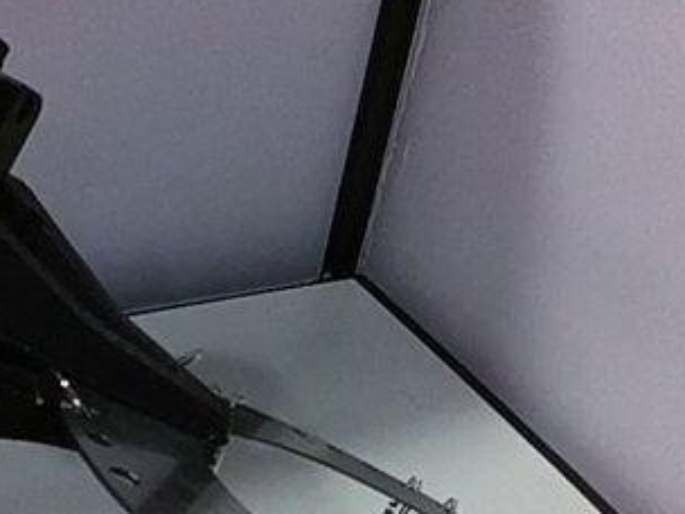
> what depth is the spot at 70,147 at
roughly 68.2 cm
> Find the distance between the spot at 91,512 and the spot at 458,276.
roughly 45.3 cm
> Which is nearer in depth, the spot at 553,411 or the spot at 325,195?
the spot at 553,411
> What's the camera's distance to the spot at 458,276?
roughly 80.3 cm
> Let me know how far beyond the spot at 188,433 the spot at 91,512 sits along the viewing direction.
roughly 36.0 cm
> Work out how far the spot at 325,195 is from the spot at 553,411.
roughly 37.1 cm
> What distance is the spot at 120,163 from the camera at?
roughly 72.3 cm
